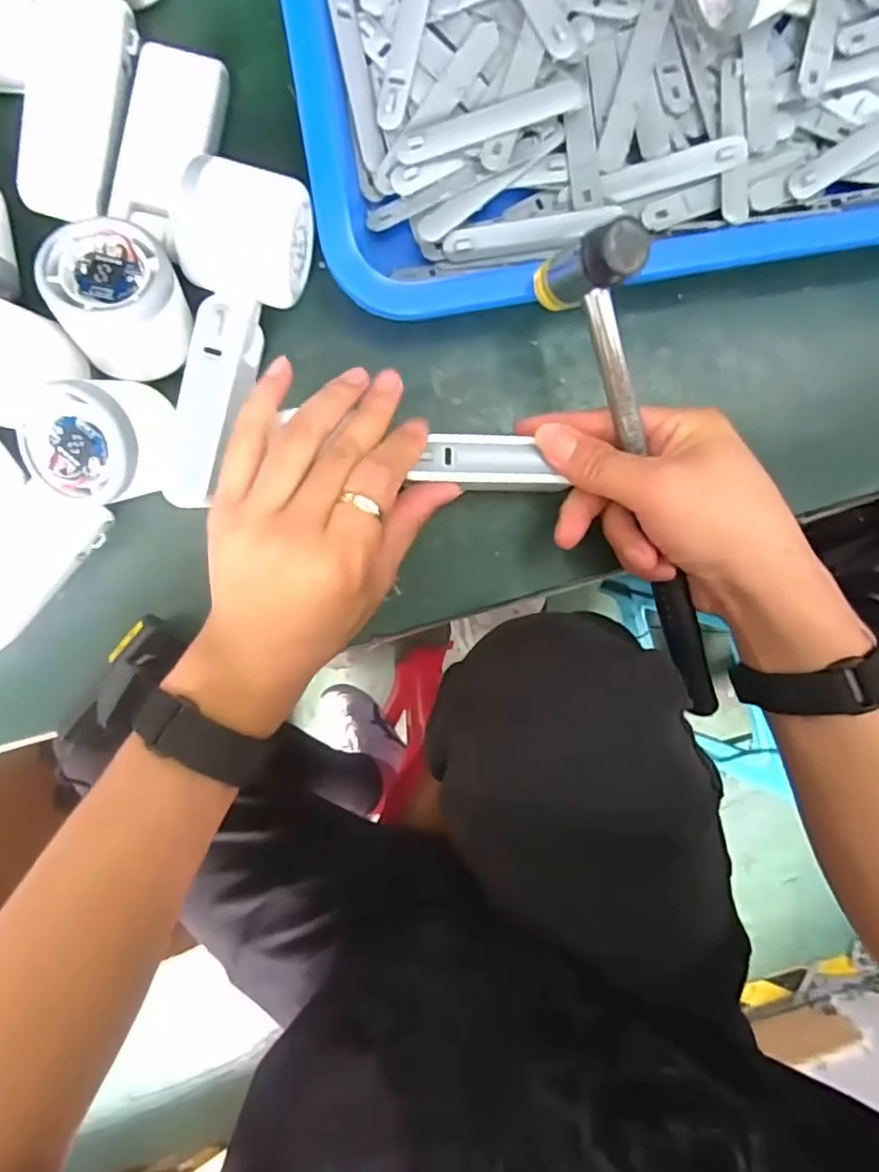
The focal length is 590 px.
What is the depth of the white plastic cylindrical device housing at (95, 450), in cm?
29.6
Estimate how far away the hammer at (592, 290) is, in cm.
29.2
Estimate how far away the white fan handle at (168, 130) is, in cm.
31.2
